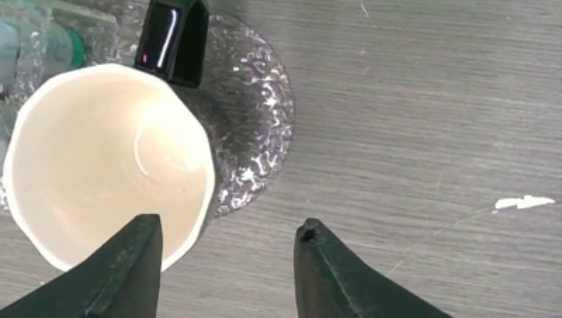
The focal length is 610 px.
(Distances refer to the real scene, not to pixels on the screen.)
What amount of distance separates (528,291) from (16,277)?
295 millimetres

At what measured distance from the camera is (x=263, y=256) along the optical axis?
0.344m

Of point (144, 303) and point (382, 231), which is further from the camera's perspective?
point (382, 231)

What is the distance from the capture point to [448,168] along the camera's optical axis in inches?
12.92

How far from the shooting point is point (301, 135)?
0.333 meters

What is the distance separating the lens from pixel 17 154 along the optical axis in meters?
0.228

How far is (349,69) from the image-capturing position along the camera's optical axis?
326 millimetres

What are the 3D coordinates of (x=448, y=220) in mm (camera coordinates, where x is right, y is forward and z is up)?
(89, 332, -33)

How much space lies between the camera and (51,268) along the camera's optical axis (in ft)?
1.174

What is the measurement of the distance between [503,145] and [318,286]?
246mm

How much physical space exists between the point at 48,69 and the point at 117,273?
0.693 feet

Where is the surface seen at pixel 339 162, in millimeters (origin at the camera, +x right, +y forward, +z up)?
(31, 333, -2)

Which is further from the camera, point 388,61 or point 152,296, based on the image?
point 388,61

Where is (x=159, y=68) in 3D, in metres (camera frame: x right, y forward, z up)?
(-0.047, 0.229, 0.035)

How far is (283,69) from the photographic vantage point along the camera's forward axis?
0.328 m

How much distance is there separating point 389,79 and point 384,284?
235mm

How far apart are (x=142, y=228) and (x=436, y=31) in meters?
0.232

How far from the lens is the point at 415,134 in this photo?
327 mm

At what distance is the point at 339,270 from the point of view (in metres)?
0.106

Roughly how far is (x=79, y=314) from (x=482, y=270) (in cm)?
28.7
